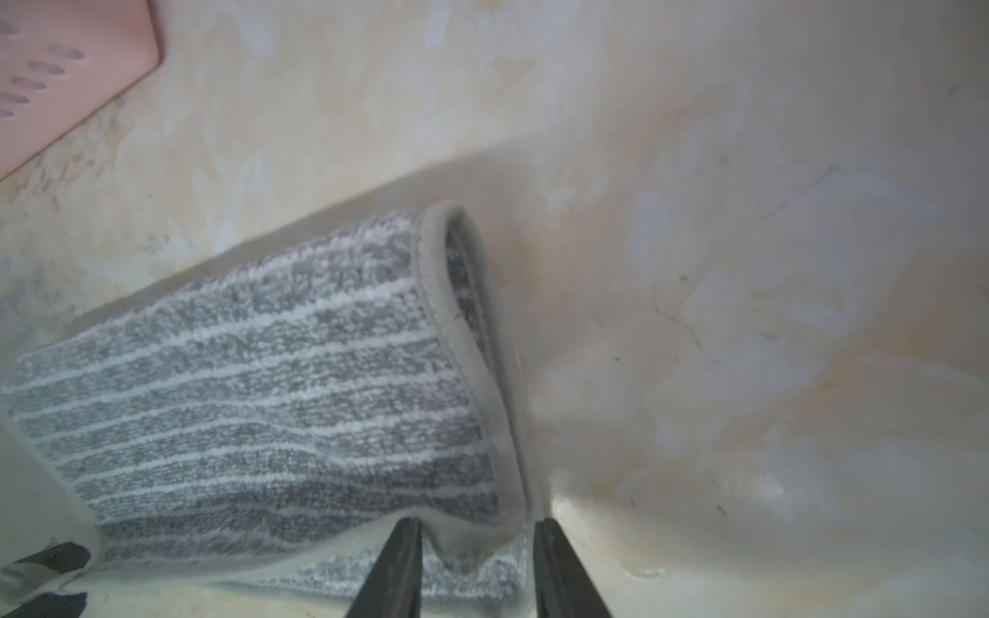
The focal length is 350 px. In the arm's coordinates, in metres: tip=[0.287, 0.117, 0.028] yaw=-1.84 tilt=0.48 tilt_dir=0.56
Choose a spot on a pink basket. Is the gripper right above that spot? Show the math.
Pink basket: at (77, 48)
Where the gripper would land: (501, 499)
Gap right in the image ≈ -0.150 m
Gap up in the image ≈ 0.132 m
Image right, in the arm's axes = (cos(yaw), sin(yaw)) = (cos(-1.84), sin(-1.84)) = (-0.266, -0.964)
Image up, in the arm's axes = (-sin(yaw), cos(yaw)) = (0.964, -0.266)
Move = gap right × image right + gap up × image up = -0.150 × (-0.266, -0.964) + 0.132 × (0.964, -0.266) = (0.167, 0.109) m
New position = tip + move = (0.287, 0.117) + (0.167, 0.109) = (0.454, 0.226) m
Distance to move = √(0.167² + 0.109²) = 0.199 m
Lined up (within 0.02 m)? 0.199 ≥ 0.02, so no
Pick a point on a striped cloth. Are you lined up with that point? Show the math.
Striped cloth: at (259, 413)
Where the gripper would land: (501, 499)
Gap right in the image ≈ -0.087 m
Gap up in the image ≈ 0.015 m
Image right, in the arm's axes = (cos(yaw), sin(yaw)) = (cos(-1.84), sin(-1.84)) = (-0.266, -0.964)
Image up, in the arm's axes = (-sin(yaw), cos(yaw)) = (0.964, -0.266)
Move = gap right × image right + gap up × image up = -0.087 × (-0.266, -0.964) + 0.015 × (0.964, -0.266) = (0.038, 0.080) m
New position = tip + move = (0.287, 0.117) + (0.038, 0.080) = (0.325, 0.197) m
Distance to move = √(0.038² + 0.080²) = 0.089 m
Lined up (within 0.02 m)? 0.089 ≥ 0.02, so no
